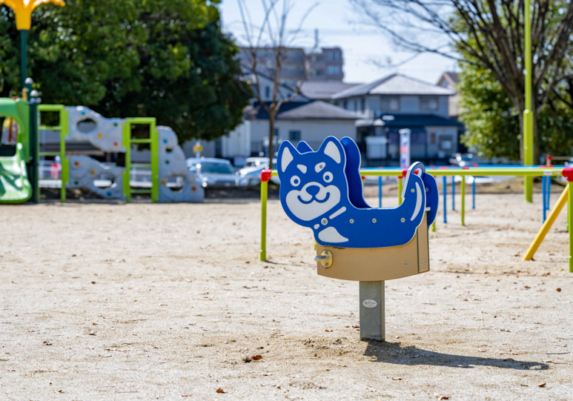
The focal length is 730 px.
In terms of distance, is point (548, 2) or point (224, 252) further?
point (548, 2)

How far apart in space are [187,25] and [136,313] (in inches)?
879

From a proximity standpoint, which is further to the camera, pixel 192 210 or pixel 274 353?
pixel 192 210

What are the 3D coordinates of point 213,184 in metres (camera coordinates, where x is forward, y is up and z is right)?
(25.02, 0.54, -2.50)

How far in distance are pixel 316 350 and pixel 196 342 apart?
0.76 meters

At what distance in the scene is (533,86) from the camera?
2205 centimetres

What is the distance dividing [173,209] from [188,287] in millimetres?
9815

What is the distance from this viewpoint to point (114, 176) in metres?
19.3

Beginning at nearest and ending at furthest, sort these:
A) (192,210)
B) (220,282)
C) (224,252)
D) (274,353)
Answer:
1. (274,353)
2. (220,282)
3. (224,252)
4. (192,210)

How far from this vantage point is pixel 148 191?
785 inches

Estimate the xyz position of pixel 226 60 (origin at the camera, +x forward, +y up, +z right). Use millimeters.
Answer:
(29869, 5768, -2472)

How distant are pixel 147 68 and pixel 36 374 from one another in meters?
23.4

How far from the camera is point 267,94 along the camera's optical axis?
57.9m

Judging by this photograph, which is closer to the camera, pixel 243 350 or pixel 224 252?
pixel 243 350

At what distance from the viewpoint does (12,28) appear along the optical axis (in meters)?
21.4

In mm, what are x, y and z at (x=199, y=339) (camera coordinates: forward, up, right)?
(4615, -878, -554)

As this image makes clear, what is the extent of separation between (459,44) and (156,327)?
67.8 ft

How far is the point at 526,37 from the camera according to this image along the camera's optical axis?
17.9m

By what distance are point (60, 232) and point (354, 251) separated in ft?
24.4

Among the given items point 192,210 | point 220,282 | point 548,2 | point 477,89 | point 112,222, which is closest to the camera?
point 220,282

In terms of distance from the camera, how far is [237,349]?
4364 millimetres

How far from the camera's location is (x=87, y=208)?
51.8 ft

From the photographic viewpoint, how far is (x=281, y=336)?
15.4ft
